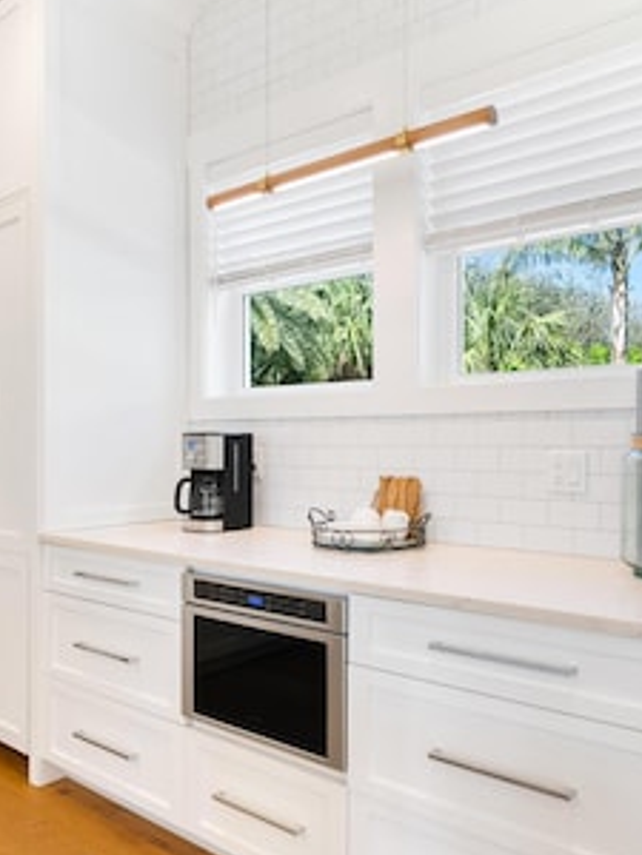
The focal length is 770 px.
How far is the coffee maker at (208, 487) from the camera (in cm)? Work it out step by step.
Opposite edges: (213, 431), (213, 528)
Actual span ≈ 35.1 cm
Span in the image = 528 - 431 = 97 px
Depth = focal length × actual span / span in the image = 770 × 35.1 / 97 = 278.6 cm
